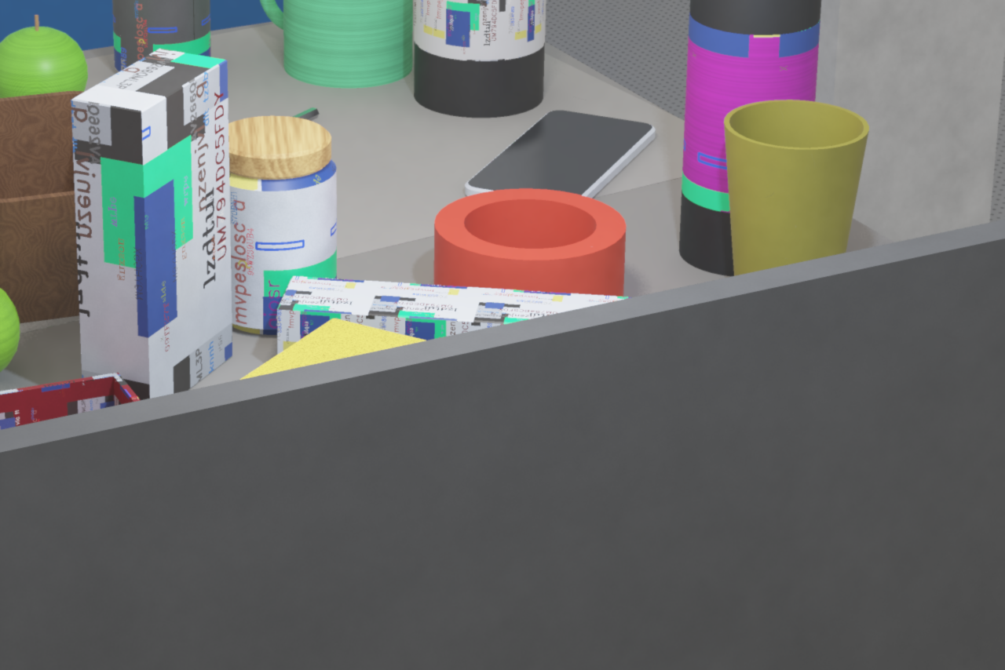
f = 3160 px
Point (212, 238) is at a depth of 1.7 metres.
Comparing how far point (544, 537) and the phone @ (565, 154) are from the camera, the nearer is point (544, 537).
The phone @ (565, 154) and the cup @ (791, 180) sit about 0.3 metres from each other.
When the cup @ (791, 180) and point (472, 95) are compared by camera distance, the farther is point (472, 95).
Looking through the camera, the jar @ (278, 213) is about 1.7 metres away.
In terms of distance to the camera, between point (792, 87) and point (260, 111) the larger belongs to point (260, 111).
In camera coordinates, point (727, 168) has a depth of 1.8 metres.
